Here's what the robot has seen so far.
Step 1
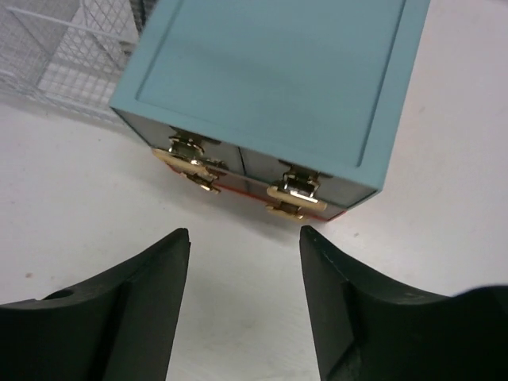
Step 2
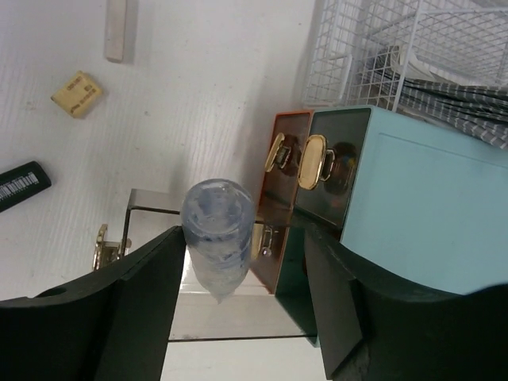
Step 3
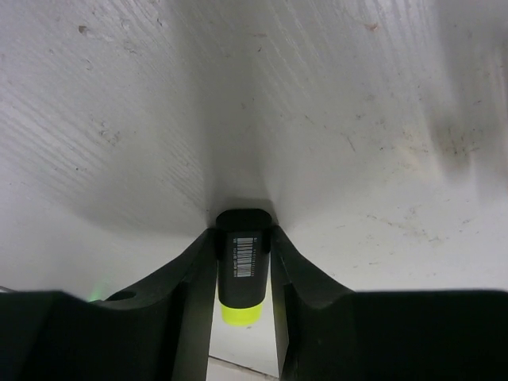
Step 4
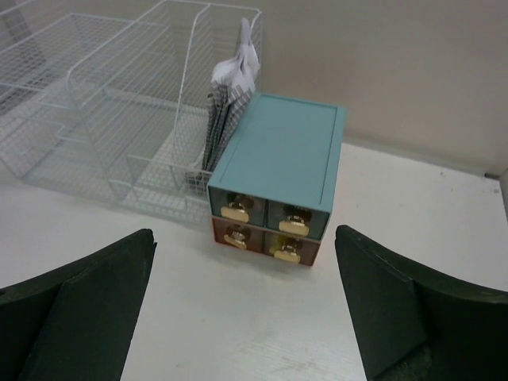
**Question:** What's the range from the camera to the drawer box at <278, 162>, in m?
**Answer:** 0.440 m

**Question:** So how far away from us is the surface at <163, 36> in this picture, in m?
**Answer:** 0.645 m

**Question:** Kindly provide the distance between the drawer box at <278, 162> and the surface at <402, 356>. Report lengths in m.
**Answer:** 0.368 m

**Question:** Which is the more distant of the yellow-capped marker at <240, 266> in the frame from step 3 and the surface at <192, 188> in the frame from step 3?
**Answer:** the yellow-capped marker at <240, 266> in the frame from step 3

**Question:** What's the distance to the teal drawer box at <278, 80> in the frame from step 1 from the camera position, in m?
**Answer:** 0.181 m

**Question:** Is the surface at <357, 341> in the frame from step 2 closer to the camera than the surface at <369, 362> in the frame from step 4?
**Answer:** yes

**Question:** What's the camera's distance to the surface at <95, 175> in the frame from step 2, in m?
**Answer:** 0.275 m

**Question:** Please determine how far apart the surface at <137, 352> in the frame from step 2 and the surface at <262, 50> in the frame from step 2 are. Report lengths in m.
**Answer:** 0.290 m

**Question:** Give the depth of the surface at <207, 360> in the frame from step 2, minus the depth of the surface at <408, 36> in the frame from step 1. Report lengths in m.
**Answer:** 0.170 m

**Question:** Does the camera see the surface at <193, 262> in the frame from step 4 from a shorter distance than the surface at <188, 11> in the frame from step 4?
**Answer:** yes

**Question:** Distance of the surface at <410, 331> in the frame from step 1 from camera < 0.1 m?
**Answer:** yes

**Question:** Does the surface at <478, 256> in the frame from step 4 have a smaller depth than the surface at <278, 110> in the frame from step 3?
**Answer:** no

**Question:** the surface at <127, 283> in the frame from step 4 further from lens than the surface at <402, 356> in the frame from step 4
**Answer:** yes

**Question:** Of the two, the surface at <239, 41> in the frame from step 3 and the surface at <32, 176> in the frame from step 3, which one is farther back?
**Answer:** the surface at <32, 176> in the frame from step 3

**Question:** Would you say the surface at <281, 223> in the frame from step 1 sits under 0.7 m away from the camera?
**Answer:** yes

